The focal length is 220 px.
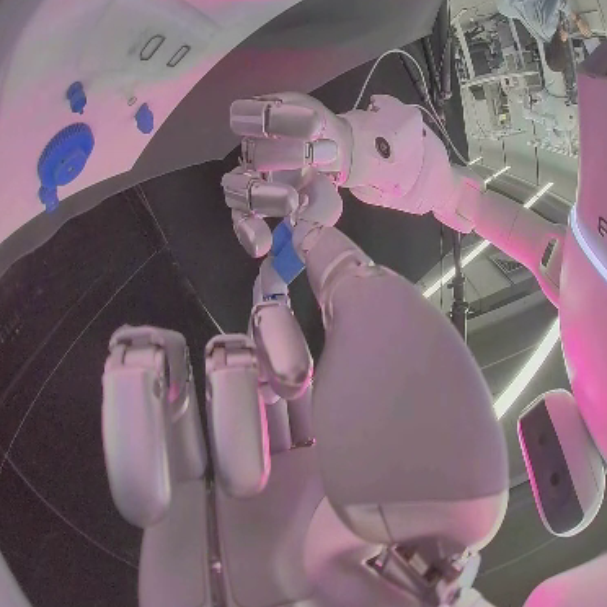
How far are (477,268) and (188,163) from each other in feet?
12.046

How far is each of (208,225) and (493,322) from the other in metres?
3.140

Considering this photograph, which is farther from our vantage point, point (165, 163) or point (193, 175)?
point (193, 175)

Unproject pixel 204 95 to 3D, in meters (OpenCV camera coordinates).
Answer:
(-0.146, -0.236, 0.247)

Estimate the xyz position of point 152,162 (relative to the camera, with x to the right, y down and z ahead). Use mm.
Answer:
(-268, -197, 310)

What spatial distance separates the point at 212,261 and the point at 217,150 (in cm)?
42.4

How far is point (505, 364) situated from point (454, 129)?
7.237 feet

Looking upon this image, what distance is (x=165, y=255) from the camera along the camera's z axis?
0.794 m

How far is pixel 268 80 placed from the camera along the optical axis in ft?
1.054

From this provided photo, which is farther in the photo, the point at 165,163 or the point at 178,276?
the point at 178,276

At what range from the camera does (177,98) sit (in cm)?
20.9

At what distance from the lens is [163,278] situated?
0.776m

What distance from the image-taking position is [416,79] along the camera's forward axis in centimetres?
45.4

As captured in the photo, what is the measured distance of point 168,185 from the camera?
74.3 cm

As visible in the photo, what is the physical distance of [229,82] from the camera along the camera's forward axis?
10.01 inches

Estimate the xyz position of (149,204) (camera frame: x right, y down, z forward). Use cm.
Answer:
(-61.6, -31.4, 73.2)

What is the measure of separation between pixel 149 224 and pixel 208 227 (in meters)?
0.242

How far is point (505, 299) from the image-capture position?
7.084 feet

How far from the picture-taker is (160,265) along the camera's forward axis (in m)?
0.770

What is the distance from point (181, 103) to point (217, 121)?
5.94 inches
